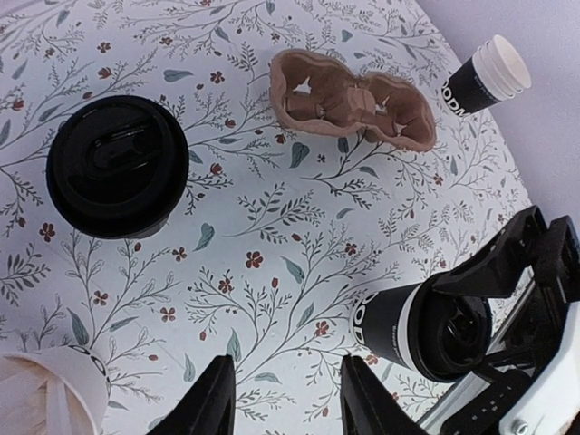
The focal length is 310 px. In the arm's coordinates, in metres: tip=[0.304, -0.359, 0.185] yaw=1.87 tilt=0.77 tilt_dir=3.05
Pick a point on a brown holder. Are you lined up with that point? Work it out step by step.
Brown holder: at (339, 108)
Going straight down, the gripper lands at: (216, 319)
Offset right in the image ≈ 0.116 m
Offset up in the image ≈ 0.220 m
Image right, in the arm's axes = (cos(yaw), sin(yaw)) = (cos(1.87), sin(1.87)) = (-0.295, 0.956)
Image up, in the arm's axes = (-sin(yaw), cos(yaw)) = (-0.956, -0.295)
Move = offset right * image right + offset up * image up = 0.116 * (-0.295, 0.956) + 0.220 * (-0.956, -0.295) = (-0.245, 0.046) m
New position = tip + move = (0.304, -0.359) + (-0.245, 0.046) = (0.059, -0.313) m
Distance to move = sqrt((-0.245)^2 + 0.046^2) = 0.249 m
Lined up (within 0.02 m)? 0.249 >= 0.02, so no
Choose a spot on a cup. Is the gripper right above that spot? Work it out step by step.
Cup: at (494, 74)
Going straight down, the gripper lands at: (216, 319)
Offset right in the image ≈ 0.321 m
Offset up in the image ≈ 0.291 m
Image right, in the arm's axes = (cos(yaw), sin(yaw)) = (cos(1.87), sin(1.87)) = (-0.295, 0.956)
Image up, in the arm's axes = (-sin(yaw), cos(yaw)) = (-0.956, -0.295)
Move = offset right * image right + offset up * image up = 0.321 * (-0.295, 0.956) + 0.291 * (-0.956, -0.295) = (-0.373, 0.221) m
New position = tip + move = (0.304, -0.359) + (-0.373, 0.221) = (-0.069, -0.138) m
Distance to move = sqrt((-0.373)^2 + 0.221^2) = 0.434 m
Lined up (within 0.02 m)? 0.434 >= 0.02, so no
